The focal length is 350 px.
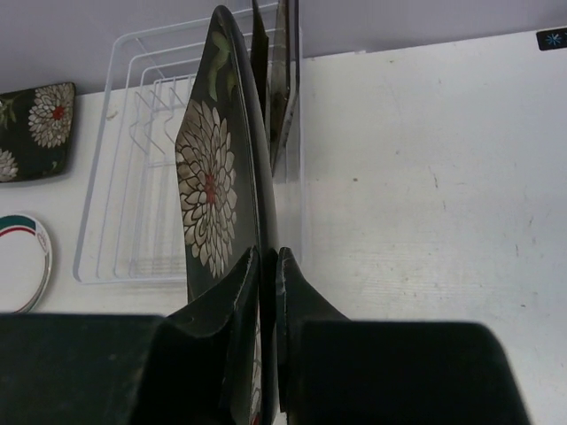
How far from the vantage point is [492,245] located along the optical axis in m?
0.452

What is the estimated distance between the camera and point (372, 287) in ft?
1.550

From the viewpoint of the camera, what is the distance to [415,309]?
45.4 centimetres

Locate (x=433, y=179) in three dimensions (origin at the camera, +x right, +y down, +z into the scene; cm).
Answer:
(21.2, -5.4, 49.0)

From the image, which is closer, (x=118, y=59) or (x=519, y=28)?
(x=519, y=28)

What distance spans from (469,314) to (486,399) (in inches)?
18.70

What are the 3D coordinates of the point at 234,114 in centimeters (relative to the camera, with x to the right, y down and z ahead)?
(-2.6, -5.5, 18.5)

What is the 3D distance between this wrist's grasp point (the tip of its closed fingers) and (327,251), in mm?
357

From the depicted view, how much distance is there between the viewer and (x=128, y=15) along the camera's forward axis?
0.519 metres

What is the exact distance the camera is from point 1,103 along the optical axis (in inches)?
26.72

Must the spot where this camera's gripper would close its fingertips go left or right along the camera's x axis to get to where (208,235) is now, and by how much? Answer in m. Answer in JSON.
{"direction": "left", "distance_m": 0.045}

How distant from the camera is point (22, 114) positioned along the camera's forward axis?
2.228 ft

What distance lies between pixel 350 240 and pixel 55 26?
0.560 meters

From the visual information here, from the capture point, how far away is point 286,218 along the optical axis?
0.523m

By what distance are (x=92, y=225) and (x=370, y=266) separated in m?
0.469

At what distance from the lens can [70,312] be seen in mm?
565

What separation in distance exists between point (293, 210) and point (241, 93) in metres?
0.368

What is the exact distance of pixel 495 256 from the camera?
1.469 ft

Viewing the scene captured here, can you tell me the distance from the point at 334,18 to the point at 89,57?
42.5cm

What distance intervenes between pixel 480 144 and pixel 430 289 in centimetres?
21.8

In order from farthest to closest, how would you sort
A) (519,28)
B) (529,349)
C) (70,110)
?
(70,110)
(519,28)
(529,349)

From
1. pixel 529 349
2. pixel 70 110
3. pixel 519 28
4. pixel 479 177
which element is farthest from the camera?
pixel 70 110

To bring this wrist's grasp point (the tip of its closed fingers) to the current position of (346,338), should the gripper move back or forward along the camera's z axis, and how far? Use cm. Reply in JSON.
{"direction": "back", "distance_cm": 11.6}

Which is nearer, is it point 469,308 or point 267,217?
point 267,217

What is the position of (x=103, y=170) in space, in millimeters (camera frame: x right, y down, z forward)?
(-325, -85, 620)

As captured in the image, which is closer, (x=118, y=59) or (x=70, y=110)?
(x=118, y=59)

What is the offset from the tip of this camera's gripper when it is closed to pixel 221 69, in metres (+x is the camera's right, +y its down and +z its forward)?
(-0.028, -0.099, 0.042)
